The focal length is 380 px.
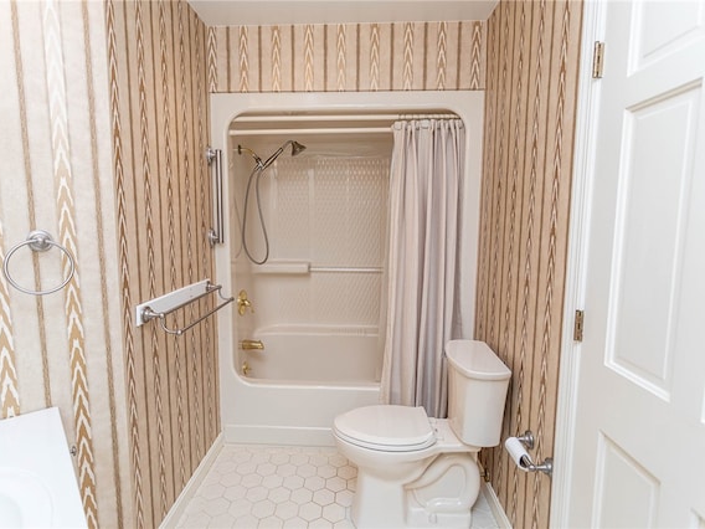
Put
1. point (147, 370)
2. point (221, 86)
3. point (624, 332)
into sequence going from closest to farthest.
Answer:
1. point (624, 332)
2. point (147, 370)
3. point (221, 86)

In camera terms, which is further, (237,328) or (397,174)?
(237,328)

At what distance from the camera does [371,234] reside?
302 centimetres

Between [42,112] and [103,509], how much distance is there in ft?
4.24

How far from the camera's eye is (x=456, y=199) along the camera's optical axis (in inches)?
80.8

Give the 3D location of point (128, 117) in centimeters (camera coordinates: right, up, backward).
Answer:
(-77, 51, -128)

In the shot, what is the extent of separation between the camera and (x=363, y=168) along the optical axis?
116 inches

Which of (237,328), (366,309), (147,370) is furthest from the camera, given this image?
(366,309)

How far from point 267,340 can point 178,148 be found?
1648 millimetres

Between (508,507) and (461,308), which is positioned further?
(461,308)

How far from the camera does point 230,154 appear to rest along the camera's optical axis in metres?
2.17

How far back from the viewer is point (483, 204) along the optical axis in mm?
2014

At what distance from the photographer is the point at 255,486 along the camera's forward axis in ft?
6.18

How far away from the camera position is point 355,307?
306cm

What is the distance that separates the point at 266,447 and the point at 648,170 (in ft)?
7.13

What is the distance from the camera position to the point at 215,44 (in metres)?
2.02

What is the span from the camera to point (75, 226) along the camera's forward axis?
3.76ft

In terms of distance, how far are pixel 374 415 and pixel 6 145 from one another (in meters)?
1.63

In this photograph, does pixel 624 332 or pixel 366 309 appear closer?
pixel 624 332

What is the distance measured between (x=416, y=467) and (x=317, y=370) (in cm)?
142

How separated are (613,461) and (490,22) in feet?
6.44

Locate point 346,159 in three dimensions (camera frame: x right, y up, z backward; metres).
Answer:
(-0.05, 0.81, -2.94)

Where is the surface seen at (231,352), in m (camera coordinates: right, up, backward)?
(-0.71, -0.51, -2.20)
